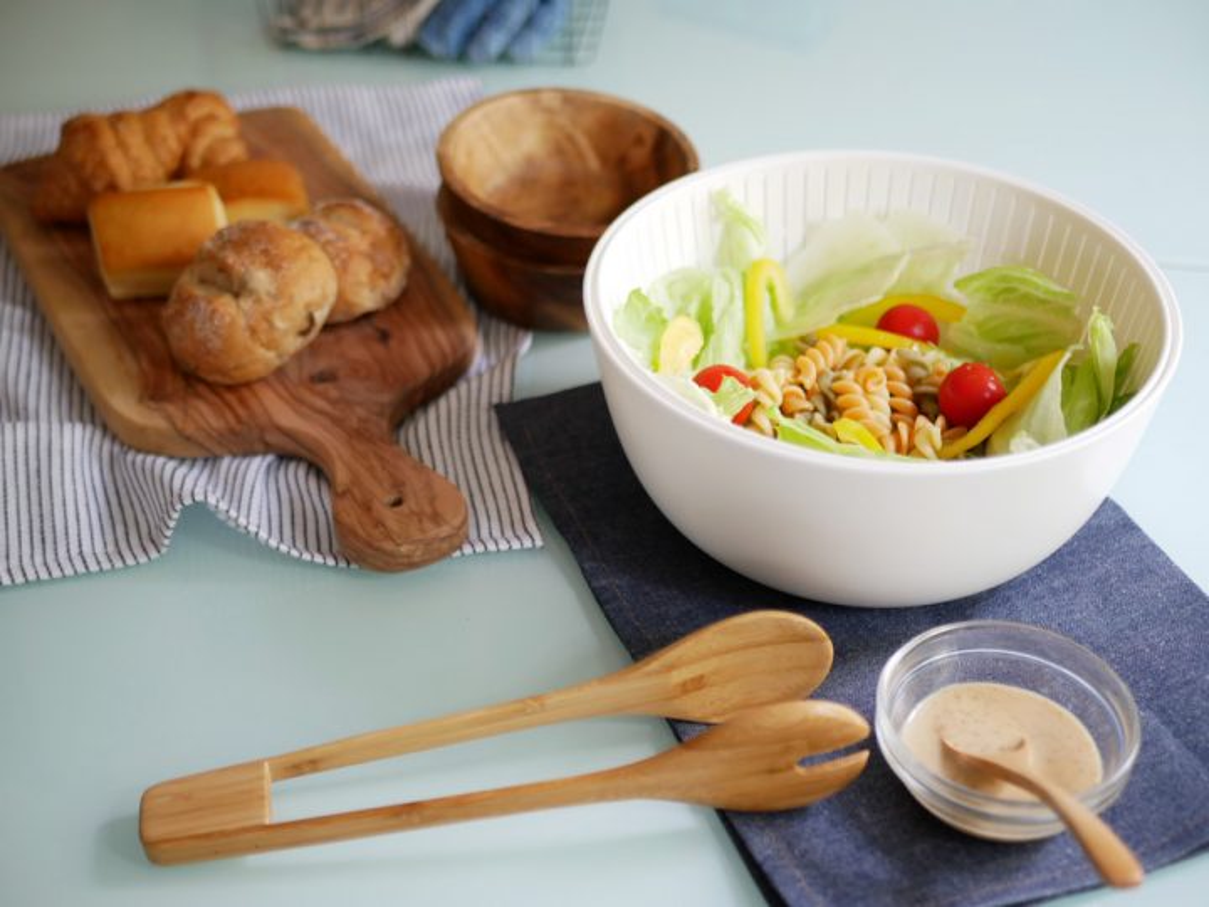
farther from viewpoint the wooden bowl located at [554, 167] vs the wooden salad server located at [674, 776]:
wooden bowl
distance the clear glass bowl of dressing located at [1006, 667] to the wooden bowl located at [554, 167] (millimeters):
411
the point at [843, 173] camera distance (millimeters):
907
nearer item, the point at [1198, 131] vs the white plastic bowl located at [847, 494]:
white plastic bowl located at [847, 494]
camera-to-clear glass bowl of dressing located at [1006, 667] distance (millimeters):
769
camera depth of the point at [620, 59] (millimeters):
1300
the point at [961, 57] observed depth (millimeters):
1315
